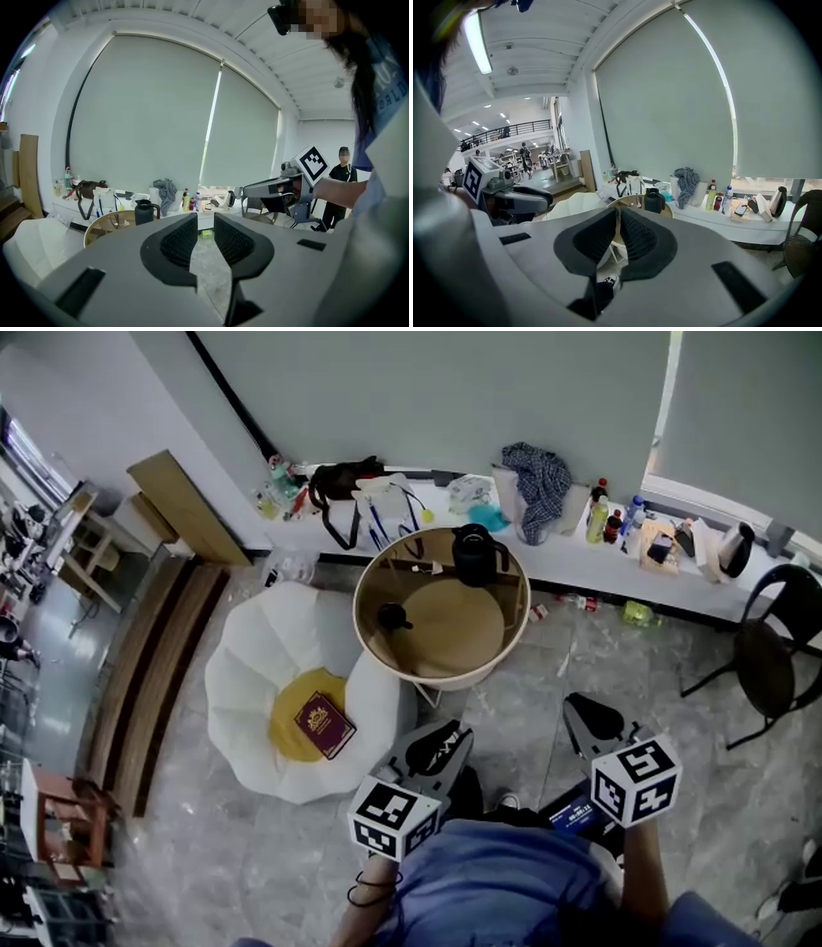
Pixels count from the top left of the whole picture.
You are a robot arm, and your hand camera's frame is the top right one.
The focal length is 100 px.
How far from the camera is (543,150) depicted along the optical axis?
5852 millimetres

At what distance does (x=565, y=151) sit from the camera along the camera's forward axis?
8.471ft

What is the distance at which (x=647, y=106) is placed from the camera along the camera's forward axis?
0.984 m

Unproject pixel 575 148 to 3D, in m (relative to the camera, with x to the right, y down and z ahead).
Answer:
(-1.266, -0.357, 2.661)

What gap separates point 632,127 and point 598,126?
0.728 metres

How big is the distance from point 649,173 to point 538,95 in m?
3.132

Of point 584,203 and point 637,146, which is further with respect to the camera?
point 637,146

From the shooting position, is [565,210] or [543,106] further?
[543,106]

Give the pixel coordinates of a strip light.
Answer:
(476,42)

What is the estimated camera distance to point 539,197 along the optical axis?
0.143m

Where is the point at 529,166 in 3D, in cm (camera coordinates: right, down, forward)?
(-434.2, 24.4, 374.7)

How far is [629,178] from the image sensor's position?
128.7 cm

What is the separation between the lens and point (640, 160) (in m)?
1.280

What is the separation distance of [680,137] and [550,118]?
827.0 centimetres

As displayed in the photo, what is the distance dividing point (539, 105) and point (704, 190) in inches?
362.71

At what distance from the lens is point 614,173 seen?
176.1 cm

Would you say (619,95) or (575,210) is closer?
(575,210)

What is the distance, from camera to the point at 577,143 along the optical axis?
7.825 ft
